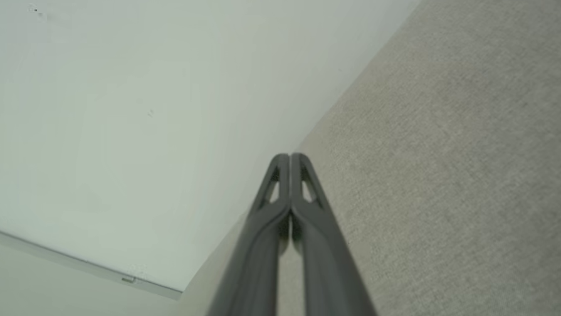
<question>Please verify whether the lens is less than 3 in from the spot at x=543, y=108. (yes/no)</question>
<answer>no</answer>
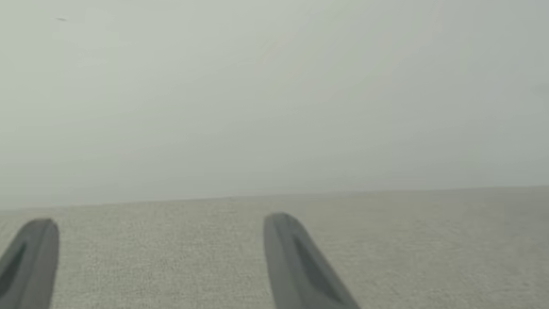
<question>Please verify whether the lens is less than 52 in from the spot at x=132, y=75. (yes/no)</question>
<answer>yes</answer>
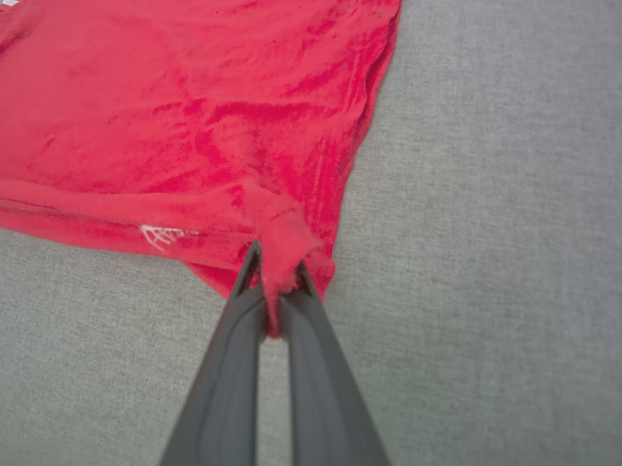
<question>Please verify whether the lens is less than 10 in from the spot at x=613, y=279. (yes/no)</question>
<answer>yes</answer>
